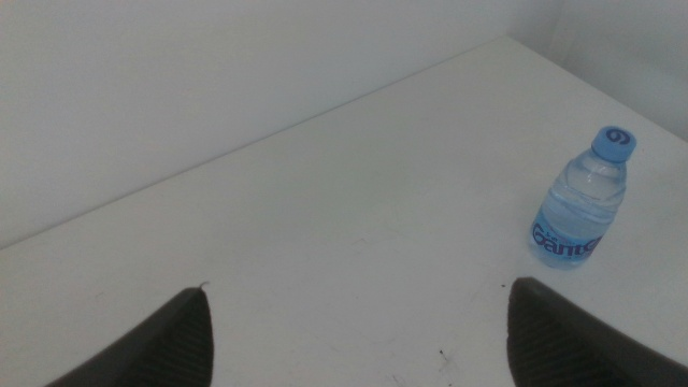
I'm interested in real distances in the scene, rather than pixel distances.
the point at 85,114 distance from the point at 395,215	14.1 in
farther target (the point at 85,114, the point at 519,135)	The point at 519,135
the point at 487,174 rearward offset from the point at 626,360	21.5 in
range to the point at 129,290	20.8 in
